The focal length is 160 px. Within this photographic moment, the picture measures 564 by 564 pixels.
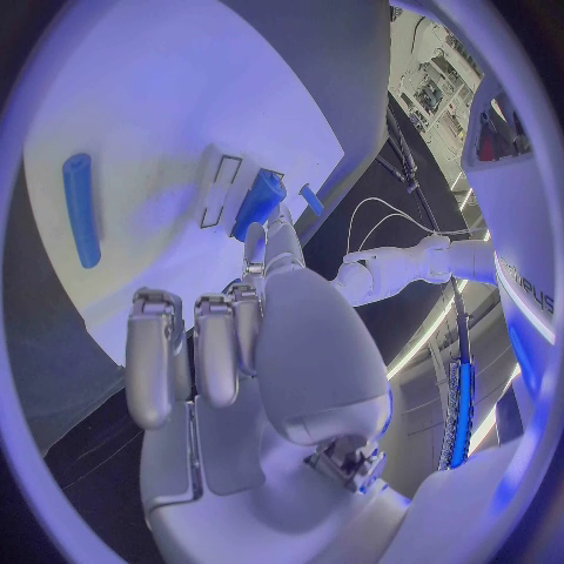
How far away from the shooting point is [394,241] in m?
0.58

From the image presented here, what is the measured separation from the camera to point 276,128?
0.11m

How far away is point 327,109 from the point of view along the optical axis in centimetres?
13.2

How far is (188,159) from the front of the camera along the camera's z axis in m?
0.08

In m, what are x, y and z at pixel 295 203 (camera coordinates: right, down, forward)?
(0.034, -0.110, 0.266)

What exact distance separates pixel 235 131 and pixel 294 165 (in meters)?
0.10

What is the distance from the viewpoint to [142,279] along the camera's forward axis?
4.53 inches

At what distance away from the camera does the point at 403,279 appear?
33.7cm

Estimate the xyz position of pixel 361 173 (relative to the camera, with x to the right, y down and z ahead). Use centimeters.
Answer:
(33.9, -34.6, 52.4)

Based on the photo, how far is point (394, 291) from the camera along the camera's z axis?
0.34 m

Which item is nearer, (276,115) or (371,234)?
(276,115)

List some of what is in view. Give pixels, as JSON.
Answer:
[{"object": "blue cylinder", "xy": [80, 206]}]

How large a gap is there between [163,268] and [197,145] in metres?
0.10

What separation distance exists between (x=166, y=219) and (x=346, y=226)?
70.4 cm

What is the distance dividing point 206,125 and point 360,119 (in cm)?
26.1

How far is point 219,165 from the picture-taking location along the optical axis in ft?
0.30

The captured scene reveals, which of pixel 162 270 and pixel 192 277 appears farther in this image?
pixel 192 277

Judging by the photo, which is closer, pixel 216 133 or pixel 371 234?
pixel 216 133
